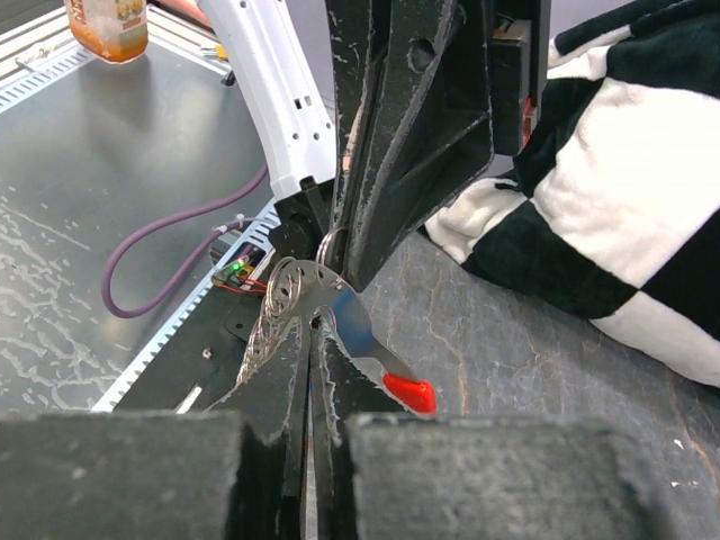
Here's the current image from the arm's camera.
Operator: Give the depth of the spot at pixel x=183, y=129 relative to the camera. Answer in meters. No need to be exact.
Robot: 0.61 meters
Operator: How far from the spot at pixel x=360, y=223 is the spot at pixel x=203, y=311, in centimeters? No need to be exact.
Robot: 34 centimeters
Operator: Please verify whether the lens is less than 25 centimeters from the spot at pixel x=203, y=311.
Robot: Nope
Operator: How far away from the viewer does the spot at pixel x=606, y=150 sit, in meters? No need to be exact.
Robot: 0.47 meters
